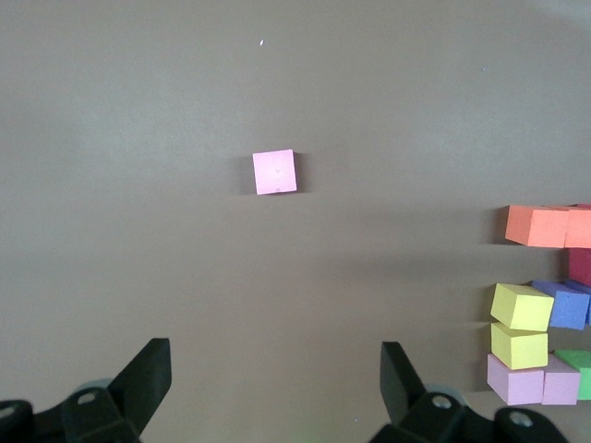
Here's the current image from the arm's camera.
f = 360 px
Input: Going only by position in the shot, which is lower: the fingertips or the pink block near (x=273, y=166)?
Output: the fingertips
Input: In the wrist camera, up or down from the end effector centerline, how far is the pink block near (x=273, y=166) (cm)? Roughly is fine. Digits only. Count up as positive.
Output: +12
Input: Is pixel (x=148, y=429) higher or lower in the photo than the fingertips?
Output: lower
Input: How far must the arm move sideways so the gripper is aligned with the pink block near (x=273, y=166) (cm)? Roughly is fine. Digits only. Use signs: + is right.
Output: -3
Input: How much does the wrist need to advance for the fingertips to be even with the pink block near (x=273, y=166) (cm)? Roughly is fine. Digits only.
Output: 38
